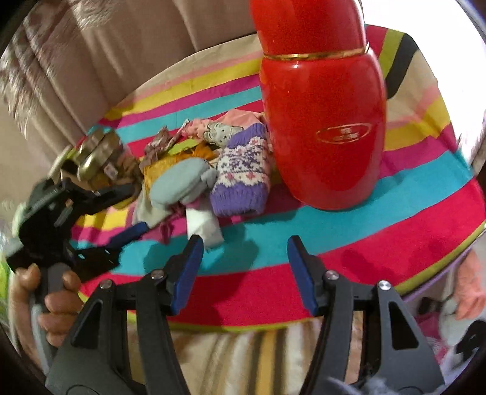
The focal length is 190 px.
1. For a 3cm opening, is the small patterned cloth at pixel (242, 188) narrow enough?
no
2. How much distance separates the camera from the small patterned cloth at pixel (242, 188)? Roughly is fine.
around 20cm
